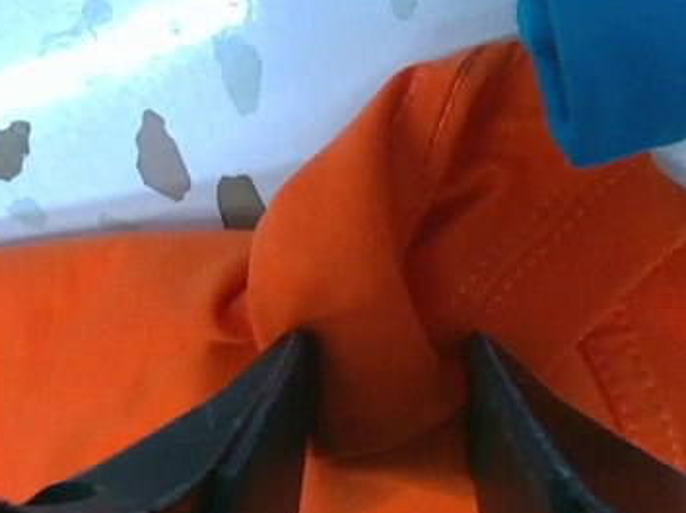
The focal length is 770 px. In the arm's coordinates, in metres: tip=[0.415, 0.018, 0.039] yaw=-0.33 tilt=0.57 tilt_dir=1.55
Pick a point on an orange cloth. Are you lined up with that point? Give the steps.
Orange cloth: at (2, 368)
Going straight down, the gripper lands at: (385, 350)
Gap right in the image ≈ -0.099 m
Gap up in the image ≈ -0.021 m
Image right, in the arm's axes = (cos(yaw), sin(yaw)) = (cos(-0.33), sin(-0.33)) = (0.946, -0.324)
Image up, in the arm's axes = (-sin(yaw), cos(yaw)) = (0.324, 0.946)
Move = gap right × image right + gap up × image up = -0.099 × (0.946, -0.324) + (-0.021) × (0.324, 0.946) = (-0.100, 0.012) m
Target = tip + move = (0.415, 0.018) + (-0.100, 0.012) = (0.315, 0.030) m
Length of the move = √((-0.100)² + 0.012²) = 0.101 m
Lined up (within 0.02 m)? 0.101 ≥ 0.02, so no
